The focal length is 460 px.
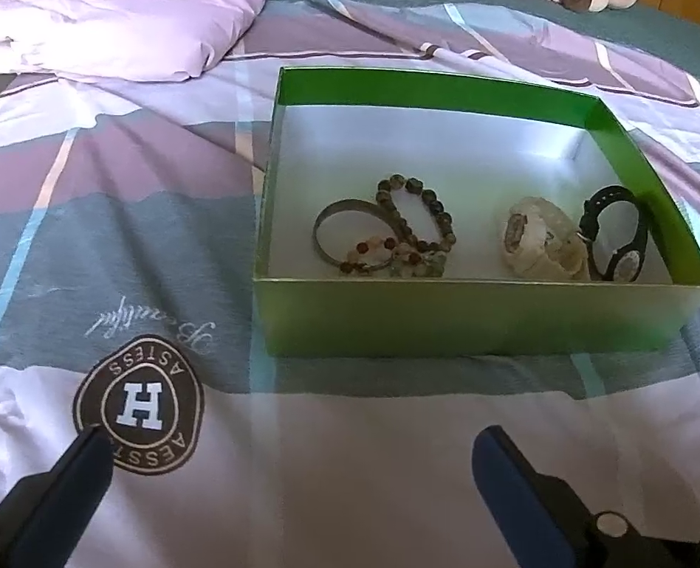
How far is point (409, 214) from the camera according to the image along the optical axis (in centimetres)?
32.6

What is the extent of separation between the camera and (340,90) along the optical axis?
13.05 inches

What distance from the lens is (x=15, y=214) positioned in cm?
31.6

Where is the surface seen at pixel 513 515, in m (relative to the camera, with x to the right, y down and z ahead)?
(0.038, 0.050, 0.087)

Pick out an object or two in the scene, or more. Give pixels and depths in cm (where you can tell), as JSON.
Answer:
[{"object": "green box", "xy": [483, 312], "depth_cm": 22.0}, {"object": "metal bangle", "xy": [341, 232]}, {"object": "dark bead bracelet", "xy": [416, 212]}, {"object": "black watch", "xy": [615, 234], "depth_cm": 32.0}, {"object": "cream watch", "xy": [542, 243], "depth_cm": 27.2}]

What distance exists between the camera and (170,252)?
11.49 inches

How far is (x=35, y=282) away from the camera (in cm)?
27.2

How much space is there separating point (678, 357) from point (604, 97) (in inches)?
14.92

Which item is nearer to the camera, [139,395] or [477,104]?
[139,395]

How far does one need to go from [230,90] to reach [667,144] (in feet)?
1.708

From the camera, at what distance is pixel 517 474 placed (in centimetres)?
8.8

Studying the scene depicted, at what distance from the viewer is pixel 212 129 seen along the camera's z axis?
0.384 metres

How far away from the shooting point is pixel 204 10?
0.431 meters

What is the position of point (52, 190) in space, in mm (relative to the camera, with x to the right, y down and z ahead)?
(-258, -86, 332)

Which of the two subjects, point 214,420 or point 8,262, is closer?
point 214,420

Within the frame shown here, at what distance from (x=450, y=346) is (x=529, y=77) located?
36.0 centimetres

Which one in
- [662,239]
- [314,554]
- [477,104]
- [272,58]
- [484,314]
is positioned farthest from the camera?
[272,58]

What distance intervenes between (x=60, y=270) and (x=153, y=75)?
252mm
